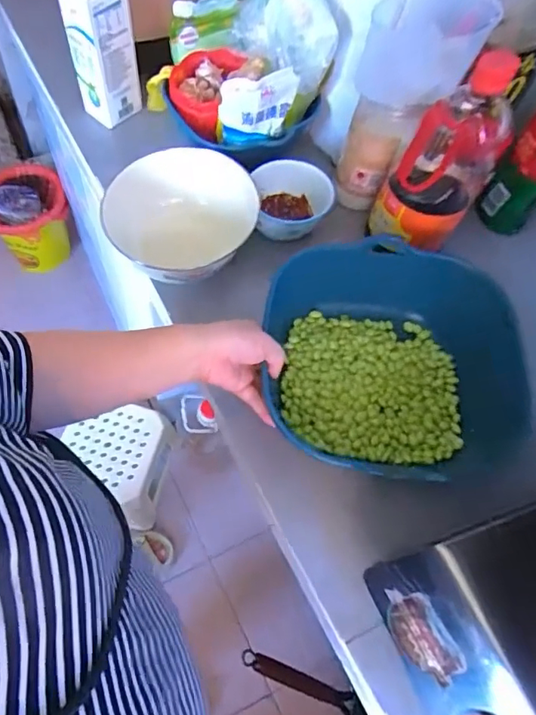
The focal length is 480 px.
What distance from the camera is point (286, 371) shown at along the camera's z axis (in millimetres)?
582

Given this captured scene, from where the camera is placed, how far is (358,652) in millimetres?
491

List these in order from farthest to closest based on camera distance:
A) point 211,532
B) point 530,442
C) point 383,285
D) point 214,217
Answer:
point 211,532, point 214,217, point 383,285, point 530,442

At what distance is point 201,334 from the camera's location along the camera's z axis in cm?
45.7

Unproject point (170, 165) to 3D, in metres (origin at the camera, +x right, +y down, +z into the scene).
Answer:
(-0.141, -0.262, 0.631)

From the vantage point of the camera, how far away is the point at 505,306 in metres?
0.565

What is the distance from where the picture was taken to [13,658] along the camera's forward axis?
7.08 inches

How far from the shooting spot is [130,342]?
432 millimetres

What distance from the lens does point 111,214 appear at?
2.171ft

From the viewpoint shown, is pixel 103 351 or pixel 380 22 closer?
pixel 103 351

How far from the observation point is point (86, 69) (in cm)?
67.9

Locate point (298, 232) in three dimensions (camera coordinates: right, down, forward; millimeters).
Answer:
(27, -168, 661)

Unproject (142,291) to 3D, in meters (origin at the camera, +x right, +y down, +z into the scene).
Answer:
(-0.324, -0.167, 1.139)

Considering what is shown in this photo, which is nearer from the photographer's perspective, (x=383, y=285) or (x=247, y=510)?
(x=383, y=285)

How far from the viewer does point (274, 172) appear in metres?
0.682

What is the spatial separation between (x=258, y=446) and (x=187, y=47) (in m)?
0.642

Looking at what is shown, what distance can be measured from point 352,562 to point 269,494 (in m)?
0.108

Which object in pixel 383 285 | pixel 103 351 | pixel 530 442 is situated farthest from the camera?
pixel 383 285

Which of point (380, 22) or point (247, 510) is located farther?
point (247, 510)

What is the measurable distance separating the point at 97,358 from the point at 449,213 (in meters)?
0.451

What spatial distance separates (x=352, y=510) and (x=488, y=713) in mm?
186

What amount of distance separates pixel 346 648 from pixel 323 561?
0.078 meters

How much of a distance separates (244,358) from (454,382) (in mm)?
260
